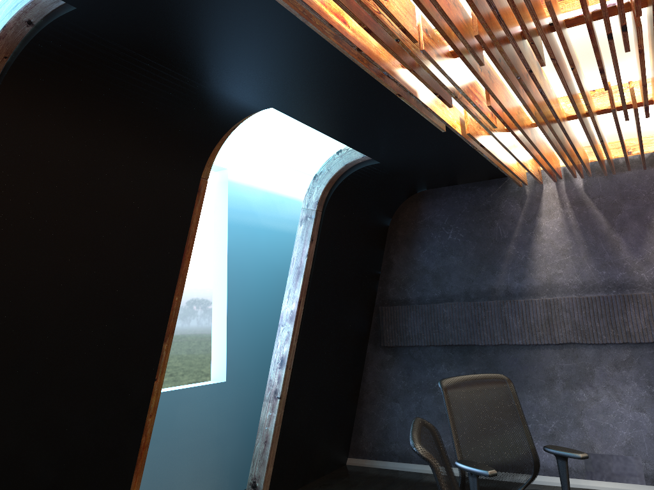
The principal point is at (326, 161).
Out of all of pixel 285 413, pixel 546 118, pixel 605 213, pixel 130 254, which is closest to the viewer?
pixel 130 254

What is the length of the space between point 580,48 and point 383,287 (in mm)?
3596

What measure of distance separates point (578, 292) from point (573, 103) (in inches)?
108

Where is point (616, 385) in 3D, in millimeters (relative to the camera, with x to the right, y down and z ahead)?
(2738, 2125, 5294)

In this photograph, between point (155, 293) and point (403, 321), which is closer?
point (155, 293)

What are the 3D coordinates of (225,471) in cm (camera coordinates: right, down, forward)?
(-99, 302, 544)

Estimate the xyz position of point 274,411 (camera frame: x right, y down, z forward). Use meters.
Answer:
(-0.49, 2.34, 5.21)

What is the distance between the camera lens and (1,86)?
2799 mm

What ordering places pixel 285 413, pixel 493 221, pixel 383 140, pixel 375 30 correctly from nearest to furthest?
1. pixel 375 30
2. pixel 383 140
3. pixel 285 413
4. pixel 493 221

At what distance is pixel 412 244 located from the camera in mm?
6640

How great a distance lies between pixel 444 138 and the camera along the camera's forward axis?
15.4 feet

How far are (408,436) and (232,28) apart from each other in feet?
17.0

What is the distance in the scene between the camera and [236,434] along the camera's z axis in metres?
5.66

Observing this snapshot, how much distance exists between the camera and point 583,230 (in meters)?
5.74

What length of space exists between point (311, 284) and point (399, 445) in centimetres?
228

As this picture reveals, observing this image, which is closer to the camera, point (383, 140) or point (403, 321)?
point (383, 140)

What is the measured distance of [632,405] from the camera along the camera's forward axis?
5.20 meters

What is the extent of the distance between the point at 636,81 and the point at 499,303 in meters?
2.77

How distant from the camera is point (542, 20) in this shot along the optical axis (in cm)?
276

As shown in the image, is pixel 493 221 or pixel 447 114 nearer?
pixel 447 114

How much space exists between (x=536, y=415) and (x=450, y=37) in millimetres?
4462

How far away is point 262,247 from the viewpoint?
6.58m

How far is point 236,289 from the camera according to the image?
6048 mm
